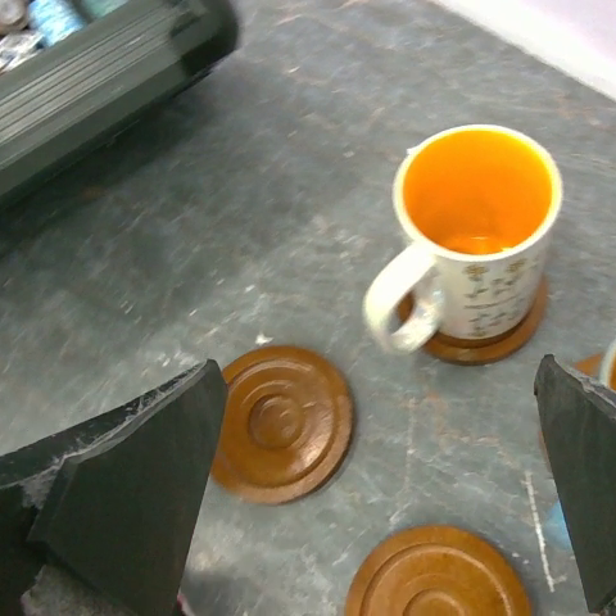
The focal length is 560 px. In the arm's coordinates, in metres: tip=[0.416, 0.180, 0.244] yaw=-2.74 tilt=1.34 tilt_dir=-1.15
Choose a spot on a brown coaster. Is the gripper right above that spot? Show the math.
Brown coaster: at (286, 426)
Spot straight below the gripper: (416, 492)
Gap right in the image ≈ -0.087 m
Gap up in the image ≈ 0.043 m
Image right, in the arm's axes = (cos(yaw), sin(yaw)) = (cos(-2.74), sin(-2.74)) = (-0.920, -0.391)
Image up, in the arm's axes = (-sin(yaw), cos(yaw)) = (0.391, -0.920)
Move = gap right × image right + gap up × image up = -0.087 × (-0.920, -0.391) + 0.043 × (0.391, -0.920) = (0.097, -0.006) m
New position = tip + move = (0.416, 0.180) + (0.097, -0.006) = (0.513, 0.174) m
Length of the move = √(0.097² + (-0.006)²) = 0.097 m
Lined up (within 0.02 m)? 0.097 ≥ 0.02, so no
